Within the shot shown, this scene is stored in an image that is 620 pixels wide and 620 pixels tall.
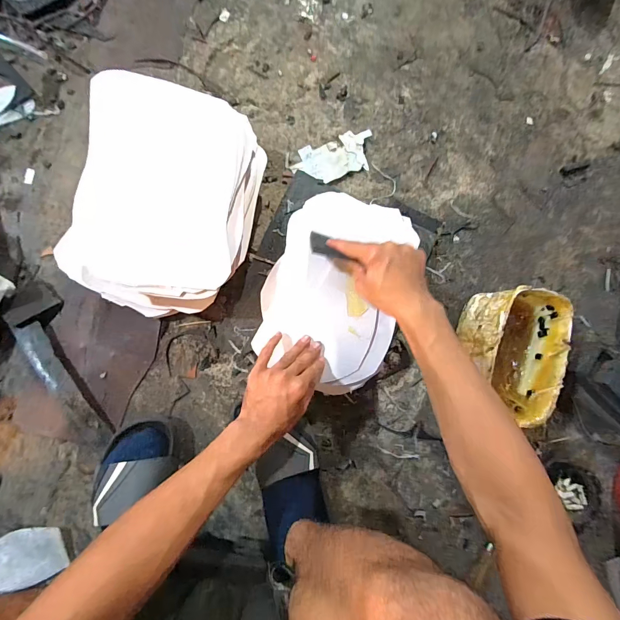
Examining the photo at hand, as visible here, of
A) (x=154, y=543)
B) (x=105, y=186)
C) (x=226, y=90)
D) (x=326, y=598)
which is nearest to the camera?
(x=326, y=598)

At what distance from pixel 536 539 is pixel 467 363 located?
0.503ft

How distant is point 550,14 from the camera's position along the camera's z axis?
2.175ft

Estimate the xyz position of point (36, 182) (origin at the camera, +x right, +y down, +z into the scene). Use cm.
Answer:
(-45.2, -21.1, 55.6)

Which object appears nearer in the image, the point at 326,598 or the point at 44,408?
the point at 326,598

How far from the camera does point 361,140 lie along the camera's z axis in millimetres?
594

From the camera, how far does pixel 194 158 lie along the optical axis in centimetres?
46.7

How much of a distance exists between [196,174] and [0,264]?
14.19 inches

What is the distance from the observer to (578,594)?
23.4 cm

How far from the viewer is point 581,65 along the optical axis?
67.4 cm

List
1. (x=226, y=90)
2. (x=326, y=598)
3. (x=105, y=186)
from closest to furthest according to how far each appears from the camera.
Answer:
(x=326, y=598) → (x=105, y=186) → (x=226, y=90)

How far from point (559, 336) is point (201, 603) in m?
0.60

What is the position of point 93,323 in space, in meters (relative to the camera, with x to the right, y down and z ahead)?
(-0.330, 0.021, 0.515)

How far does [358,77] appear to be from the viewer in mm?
590

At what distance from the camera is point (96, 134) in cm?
43.1

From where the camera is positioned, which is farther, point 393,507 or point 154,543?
point 393,507

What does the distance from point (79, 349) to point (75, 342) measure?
0.041 ft

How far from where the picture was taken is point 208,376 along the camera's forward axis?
0.54 metres

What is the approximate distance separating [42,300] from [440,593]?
0.61 m

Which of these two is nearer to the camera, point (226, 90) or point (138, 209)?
point (138, 209)

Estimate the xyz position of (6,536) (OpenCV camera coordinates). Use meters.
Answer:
(-0.436, 0.325, 0.484)

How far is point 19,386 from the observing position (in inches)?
20.24

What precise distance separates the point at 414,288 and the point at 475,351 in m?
0.21
